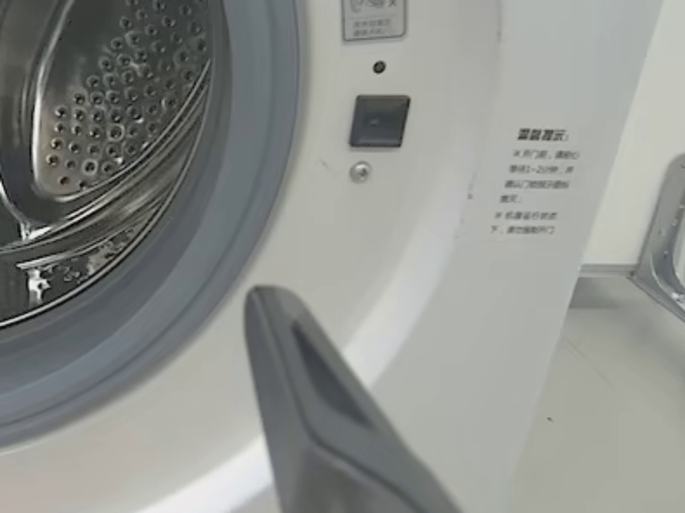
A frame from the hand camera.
viewer distance to pixel <427, 366>	38.1 centimetres
pixel <370, 144> depth from viewpoint	33.6 centimetres
range to pixel <68, 191>	70.5 centimetres
depth at pixel <559, 82>	33.2 centimetres
viewer distance to pixel <188, 302>	34.7 centimetres
pixel <474, 314> camera range	37.3 centimetres
depth of pixel <339, 188>	34.2 centimetres
